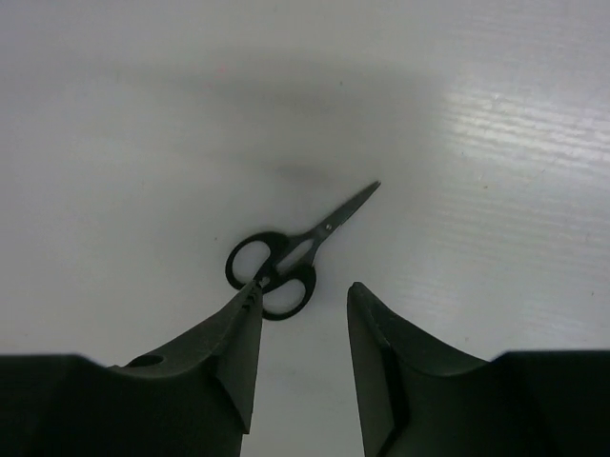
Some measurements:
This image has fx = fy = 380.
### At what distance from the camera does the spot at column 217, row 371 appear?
7.3 centimetres

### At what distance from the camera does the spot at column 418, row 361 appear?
7.1 centimetres

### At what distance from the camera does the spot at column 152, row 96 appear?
23.2 centimetres

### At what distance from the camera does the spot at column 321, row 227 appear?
22.7 centimetres

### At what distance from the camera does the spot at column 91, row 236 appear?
27.4 centimetres

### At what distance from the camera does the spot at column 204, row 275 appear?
25.9 centimetres

